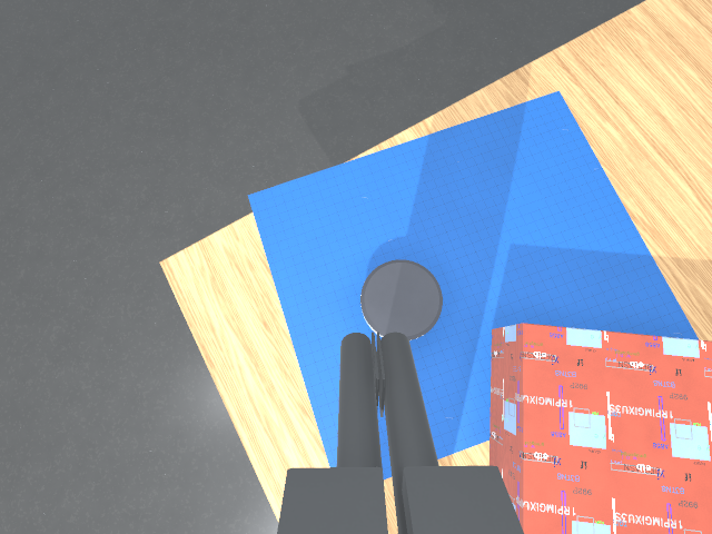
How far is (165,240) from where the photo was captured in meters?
1.11

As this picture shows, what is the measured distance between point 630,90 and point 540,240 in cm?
23.7

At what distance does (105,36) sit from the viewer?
128.8 centimetres

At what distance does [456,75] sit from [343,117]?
395 millimetres

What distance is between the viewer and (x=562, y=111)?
46.3cm

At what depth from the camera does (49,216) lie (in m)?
1.14

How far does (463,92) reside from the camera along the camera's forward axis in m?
1.19

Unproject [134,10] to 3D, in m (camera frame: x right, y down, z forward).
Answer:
(-0.783, -0.904, 1.309)

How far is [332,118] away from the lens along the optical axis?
3.877 feet

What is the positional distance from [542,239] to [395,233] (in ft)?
0.55

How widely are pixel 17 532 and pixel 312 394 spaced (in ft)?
3.66

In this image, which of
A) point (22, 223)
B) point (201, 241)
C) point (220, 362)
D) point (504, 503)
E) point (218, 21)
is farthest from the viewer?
point (218, 21)

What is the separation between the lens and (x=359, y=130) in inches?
45.99

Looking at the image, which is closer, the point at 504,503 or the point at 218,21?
the point at 504,503

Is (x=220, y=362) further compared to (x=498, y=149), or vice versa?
(x=498, y=149)

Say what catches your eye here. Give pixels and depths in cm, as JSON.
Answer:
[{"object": "can", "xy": [401, 299], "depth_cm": 38.1}, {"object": "box", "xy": [602, 429], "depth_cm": 29.9}]

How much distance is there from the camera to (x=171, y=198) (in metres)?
1.14

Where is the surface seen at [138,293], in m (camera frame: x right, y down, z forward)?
(-0.629, 0.076, 1.073)
